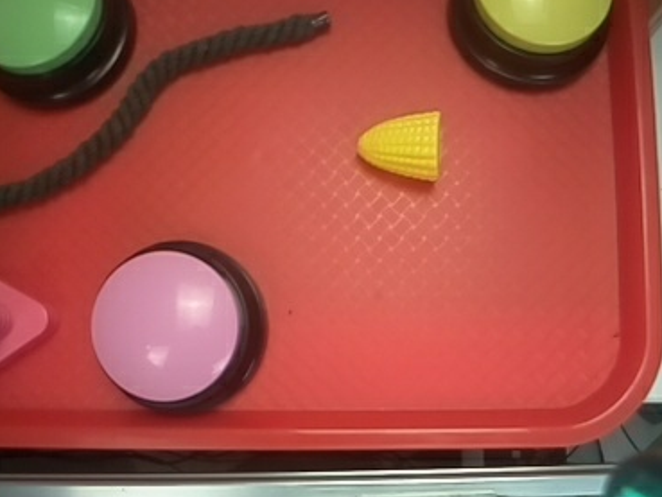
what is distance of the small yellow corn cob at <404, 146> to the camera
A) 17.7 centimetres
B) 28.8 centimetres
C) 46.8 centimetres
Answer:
B) 28.8 centimetres
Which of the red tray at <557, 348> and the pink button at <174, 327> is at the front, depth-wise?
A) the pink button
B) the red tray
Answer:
A) the pink button
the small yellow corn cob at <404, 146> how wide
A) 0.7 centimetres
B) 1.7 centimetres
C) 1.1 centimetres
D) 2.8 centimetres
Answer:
D) 2.8 centimetres
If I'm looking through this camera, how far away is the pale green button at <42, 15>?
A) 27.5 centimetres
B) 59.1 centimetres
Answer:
A) 27.5 centimetres
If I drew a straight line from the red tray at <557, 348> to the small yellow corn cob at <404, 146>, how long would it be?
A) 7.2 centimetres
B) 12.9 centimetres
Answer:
B) 12.9 centimetres
